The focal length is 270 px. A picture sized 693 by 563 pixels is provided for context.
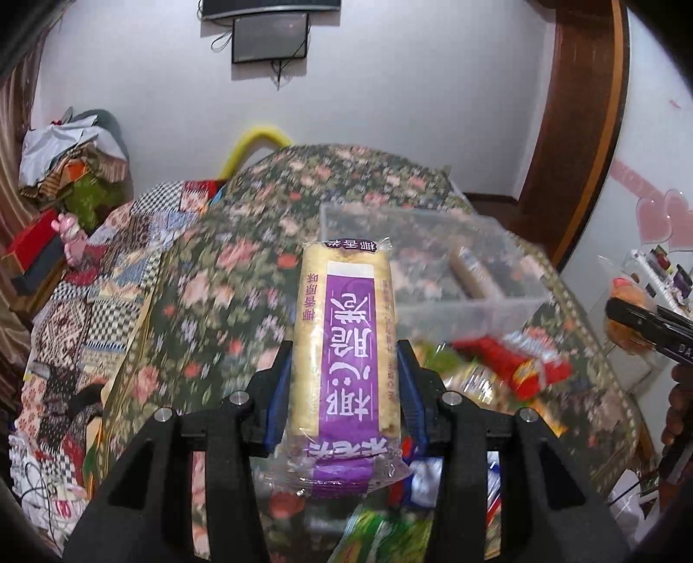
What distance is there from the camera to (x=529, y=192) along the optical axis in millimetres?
1865

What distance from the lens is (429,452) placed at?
64 mm

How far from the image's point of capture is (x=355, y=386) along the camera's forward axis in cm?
9.6

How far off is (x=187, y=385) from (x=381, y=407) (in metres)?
0.24

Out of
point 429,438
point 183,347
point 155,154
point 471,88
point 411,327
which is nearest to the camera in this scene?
point 429,438

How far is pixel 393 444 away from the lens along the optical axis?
85 millimetres

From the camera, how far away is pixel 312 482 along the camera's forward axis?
0.08m

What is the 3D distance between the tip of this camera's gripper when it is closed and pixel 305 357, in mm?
35

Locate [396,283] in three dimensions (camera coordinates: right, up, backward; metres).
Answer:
(0.062, -0.004, -0.337)

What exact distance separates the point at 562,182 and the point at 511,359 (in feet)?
7.06

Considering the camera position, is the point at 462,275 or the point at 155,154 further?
the point at 155,154

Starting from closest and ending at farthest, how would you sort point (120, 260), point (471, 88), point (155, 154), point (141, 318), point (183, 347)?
point (183, 347)
point (141, 318)
point (120, 260)
point (155, 154)
point (471, 88)

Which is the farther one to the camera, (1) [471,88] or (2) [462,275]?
(1) [471,88]

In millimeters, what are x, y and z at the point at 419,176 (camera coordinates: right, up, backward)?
(208, 306, -723)

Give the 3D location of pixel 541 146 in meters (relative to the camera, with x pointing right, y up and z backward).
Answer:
(1.614, 1.114, -1.576)

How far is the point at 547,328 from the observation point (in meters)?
0.30

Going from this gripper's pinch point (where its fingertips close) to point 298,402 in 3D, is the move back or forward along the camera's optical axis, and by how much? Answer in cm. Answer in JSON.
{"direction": "back", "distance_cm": 3.9}

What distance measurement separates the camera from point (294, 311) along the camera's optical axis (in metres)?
0.29

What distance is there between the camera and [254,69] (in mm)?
1041

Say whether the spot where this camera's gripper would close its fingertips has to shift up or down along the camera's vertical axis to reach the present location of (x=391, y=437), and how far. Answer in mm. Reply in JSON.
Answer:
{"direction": "down", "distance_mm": 24}

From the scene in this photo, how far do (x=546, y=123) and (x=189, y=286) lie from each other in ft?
8.25

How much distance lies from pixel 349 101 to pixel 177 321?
1.52 meters

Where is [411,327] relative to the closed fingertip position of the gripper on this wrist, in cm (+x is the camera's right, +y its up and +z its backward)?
(6.0, -1.0, -11.3)

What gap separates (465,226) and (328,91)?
1.37 m

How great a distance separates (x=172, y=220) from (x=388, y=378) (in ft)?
3.25

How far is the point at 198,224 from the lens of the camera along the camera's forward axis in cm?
45.9

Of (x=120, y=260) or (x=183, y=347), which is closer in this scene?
(x=183, y=347)
